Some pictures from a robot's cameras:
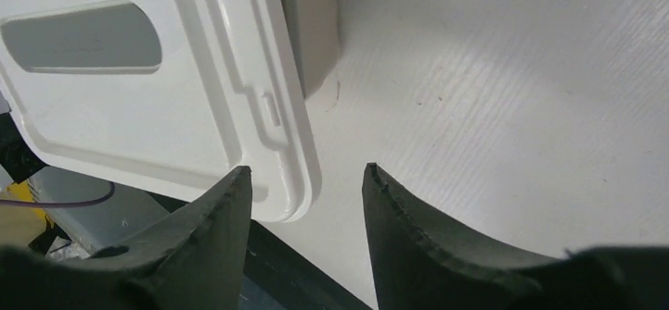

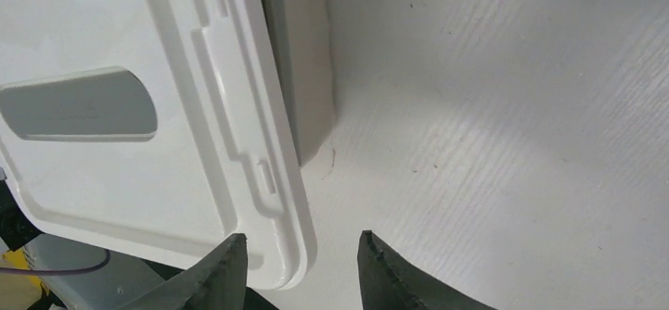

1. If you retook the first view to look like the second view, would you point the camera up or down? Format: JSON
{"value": "up"}
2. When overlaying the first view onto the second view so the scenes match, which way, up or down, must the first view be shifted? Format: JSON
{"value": "down"}
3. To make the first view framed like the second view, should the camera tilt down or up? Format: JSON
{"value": "up"}
